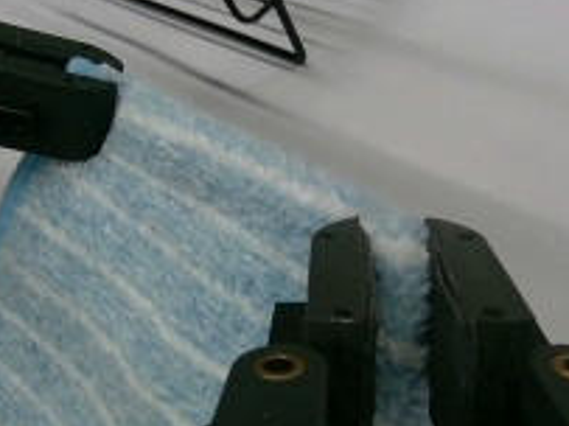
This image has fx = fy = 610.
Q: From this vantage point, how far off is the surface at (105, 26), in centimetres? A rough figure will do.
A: About 35 centimetres.
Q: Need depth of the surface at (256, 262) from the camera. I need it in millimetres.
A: I'd say 127 millimetres.
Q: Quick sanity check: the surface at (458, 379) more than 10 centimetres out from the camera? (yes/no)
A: No.
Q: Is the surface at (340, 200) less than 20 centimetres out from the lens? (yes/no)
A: Yes.
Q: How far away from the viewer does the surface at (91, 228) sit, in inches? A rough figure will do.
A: It's 7 inches away.
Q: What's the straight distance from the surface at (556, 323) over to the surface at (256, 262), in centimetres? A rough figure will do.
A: My estimate is 9 centimetres.
